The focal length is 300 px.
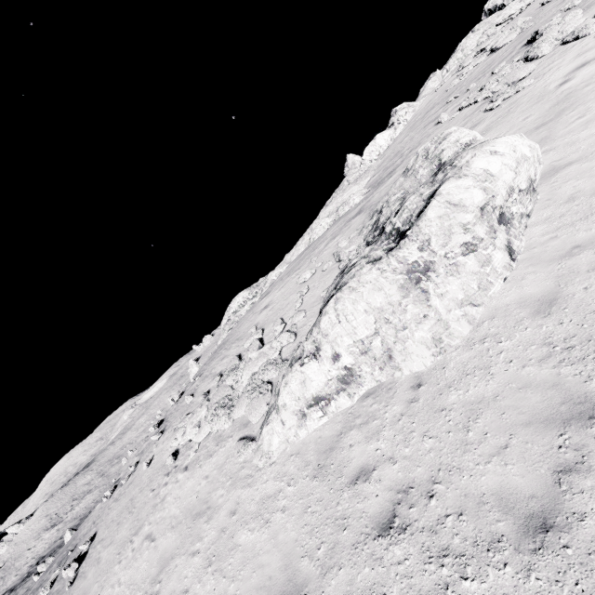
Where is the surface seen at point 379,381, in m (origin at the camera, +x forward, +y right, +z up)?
(7.65, 2.12, -2.16)

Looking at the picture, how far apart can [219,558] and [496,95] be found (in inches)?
903

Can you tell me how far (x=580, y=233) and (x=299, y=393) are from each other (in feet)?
26.0

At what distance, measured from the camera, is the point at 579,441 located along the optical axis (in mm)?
4195

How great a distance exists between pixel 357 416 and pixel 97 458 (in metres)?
93.7

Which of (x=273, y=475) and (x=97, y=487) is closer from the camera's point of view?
(x=273, y=475)

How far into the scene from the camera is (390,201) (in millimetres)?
13812

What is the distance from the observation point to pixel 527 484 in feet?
13.8

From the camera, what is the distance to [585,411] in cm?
441

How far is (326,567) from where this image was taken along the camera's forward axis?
5223 mm

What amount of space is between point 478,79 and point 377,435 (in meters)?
27.0

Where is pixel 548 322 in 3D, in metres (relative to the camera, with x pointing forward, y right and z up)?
(5.88, 4.97, -0.49)

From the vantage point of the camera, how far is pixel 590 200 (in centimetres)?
750

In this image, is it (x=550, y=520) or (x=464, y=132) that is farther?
(x=464, y=132)

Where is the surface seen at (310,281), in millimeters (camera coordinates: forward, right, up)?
(15883, 670, 869)

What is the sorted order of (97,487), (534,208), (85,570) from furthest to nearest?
(97,487) > (85,570) > (534,208)

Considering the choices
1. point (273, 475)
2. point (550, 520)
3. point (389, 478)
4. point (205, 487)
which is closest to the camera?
point (550, 520)

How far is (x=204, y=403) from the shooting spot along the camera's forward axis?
43.4 ft

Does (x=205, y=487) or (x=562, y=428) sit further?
(x=205, y=487)

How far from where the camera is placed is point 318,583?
512cm

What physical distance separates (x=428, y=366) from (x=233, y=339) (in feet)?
46.4

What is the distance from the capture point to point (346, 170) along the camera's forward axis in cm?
3419

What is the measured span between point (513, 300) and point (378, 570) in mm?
5971
